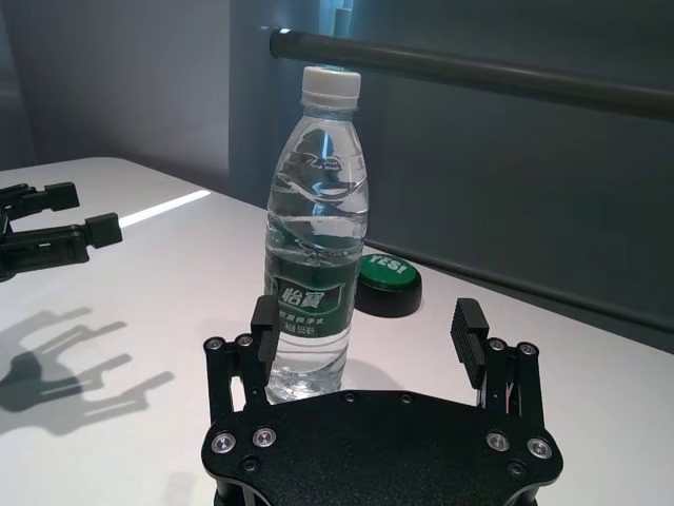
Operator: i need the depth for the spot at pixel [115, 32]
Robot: 68.4 centimeters
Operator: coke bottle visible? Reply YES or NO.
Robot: NO
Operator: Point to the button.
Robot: [387, 279]
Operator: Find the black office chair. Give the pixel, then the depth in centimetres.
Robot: Not in view
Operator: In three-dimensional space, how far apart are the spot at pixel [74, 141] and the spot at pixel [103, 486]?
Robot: 80.0 centimeters
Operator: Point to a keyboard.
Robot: No keyboard in this image
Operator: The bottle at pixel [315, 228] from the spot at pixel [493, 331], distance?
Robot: 26.9 centimeters
